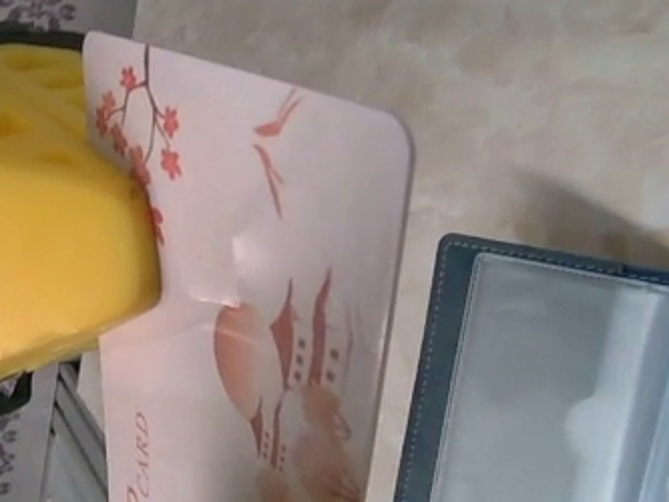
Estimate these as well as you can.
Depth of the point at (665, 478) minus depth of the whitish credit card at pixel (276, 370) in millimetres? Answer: The point at (665, 478) is farther by 160 millimetres.
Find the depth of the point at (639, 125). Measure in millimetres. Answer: 265 millimetres or so.
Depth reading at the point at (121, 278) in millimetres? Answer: Maybe 90 millimetres.
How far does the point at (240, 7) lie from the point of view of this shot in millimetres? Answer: Its depth is about 496 millimetres.
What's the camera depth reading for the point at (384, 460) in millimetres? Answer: Approximately 351 millimetres.
